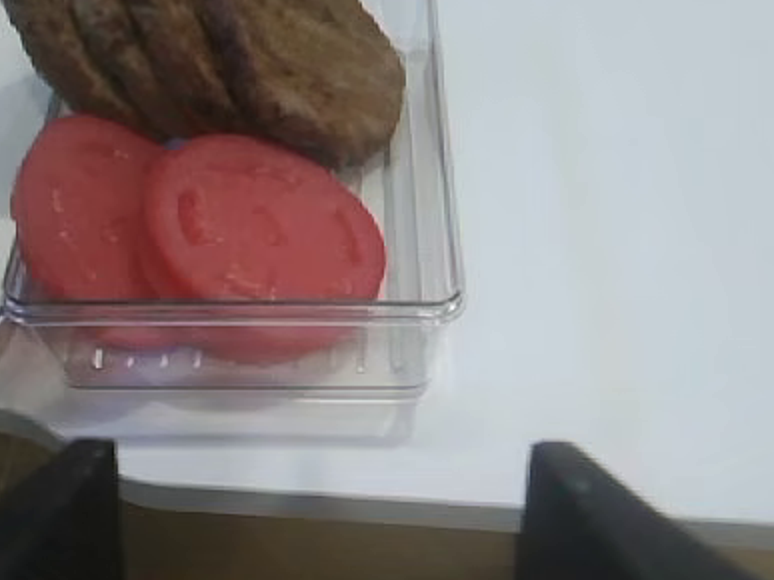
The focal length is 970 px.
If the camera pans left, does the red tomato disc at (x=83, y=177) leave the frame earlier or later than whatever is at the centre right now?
later
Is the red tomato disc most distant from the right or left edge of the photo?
right
